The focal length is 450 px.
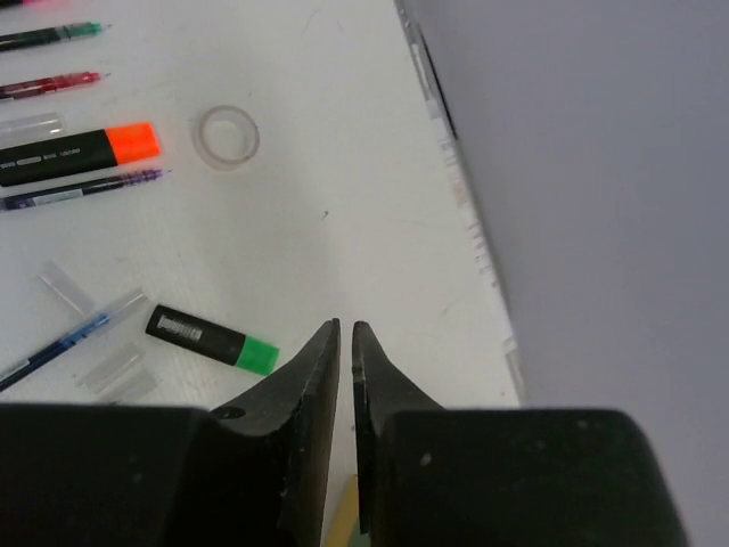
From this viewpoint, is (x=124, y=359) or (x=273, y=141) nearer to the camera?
(x=124, y=359)

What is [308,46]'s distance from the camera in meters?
0.427

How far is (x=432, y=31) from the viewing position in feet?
1.700

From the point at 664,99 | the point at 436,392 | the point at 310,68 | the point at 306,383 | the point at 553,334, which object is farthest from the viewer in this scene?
the point at 553,334

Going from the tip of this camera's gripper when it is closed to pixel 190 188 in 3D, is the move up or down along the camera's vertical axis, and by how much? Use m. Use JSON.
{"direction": "up", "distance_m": 0.092}

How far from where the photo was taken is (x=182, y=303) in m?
0.357

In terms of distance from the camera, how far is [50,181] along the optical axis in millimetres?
314

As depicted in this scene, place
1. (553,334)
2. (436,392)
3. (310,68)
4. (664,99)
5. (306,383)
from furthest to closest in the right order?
1. (553,334)
2. (436,392)
3. (310,68)
4. (664,99)
5. (306,383)

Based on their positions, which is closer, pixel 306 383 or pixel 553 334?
pixel 306 383

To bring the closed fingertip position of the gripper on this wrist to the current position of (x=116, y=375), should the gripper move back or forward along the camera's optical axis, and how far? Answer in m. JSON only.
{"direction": "forward", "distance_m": 0.179}

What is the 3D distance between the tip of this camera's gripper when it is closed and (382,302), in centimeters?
30.5

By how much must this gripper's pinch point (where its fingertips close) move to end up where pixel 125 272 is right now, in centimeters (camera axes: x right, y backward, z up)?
(-17.5, -18.7, 2.2)

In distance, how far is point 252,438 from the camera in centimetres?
4.1

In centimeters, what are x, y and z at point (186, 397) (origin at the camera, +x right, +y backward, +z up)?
(-14.2, -35.4, -9.3)

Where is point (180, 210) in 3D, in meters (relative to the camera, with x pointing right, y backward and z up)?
(-0.149, -0.359, 0.057)

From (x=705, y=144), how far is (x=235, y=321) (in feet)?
1.322

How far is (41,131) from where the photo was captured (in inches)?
12.27

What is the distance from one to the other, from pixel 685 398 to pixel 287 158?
0.445 m

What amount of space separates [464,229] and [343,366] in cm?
44.1

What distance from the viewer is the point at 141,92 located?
349 millimetres

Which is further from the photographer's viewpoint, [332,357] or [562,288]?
[562,288]

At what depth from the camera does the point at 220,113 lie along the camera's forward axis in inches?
14.57

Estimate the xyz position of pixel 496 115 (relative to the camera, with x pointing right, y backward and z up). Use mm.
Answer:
(145, -491, 182)

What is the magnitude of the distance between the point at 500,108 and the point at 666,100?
16.5 centimetres

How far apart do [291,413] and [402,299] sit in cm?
39.5

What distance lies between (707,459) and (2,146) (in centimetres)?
65.3

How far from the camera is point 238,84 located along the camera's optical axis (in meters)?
0.390
